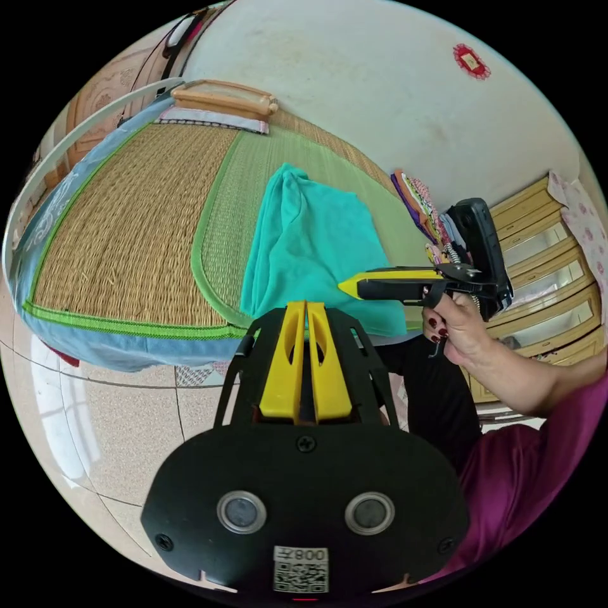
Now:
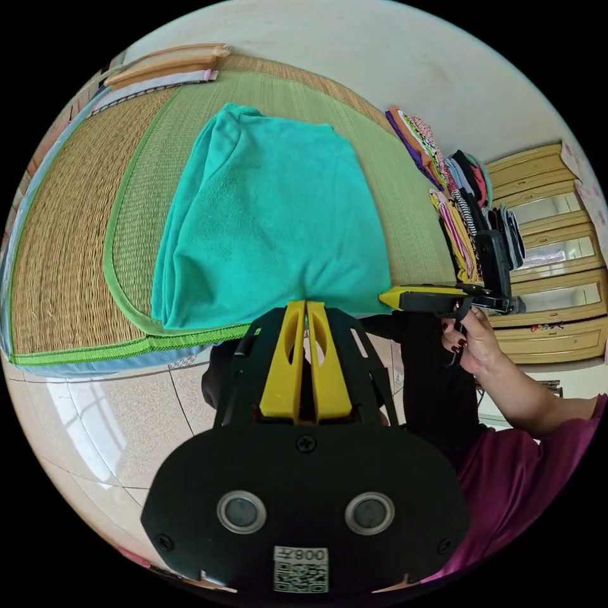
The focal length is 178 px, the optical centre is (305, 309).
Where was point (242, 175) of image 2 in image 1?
[306, 226]
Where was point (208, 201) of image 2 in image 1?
[287, 239]
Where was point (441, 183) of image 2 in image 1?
[435, 238]
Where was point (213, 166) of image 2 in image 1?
[290, 215]
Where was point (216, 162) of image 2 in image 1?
[292, 213]
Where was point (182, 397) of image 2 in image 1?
[183, 416]
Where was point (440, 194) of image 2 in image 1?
[434, 247]
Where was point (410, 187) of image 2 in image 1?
[409, 244]
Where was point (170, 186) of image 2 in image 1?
[249, 219]
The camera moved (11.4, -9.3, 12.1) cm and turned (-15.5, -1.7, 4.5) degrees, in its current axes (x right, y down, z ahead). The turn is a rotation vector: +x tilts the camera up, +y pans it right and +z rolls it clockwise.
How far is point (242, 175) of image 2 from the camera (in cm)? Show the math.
Match in image 1: (306, 226)
Lens distortion: too large to triangulate
Estimated depth ≈ 27.7 cm
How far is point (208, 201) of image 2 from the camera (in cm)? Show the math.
Match in image 1: (287, 239)
Lens distortion: too large to triangulate
Estimated depth ≈ 24.5 cm
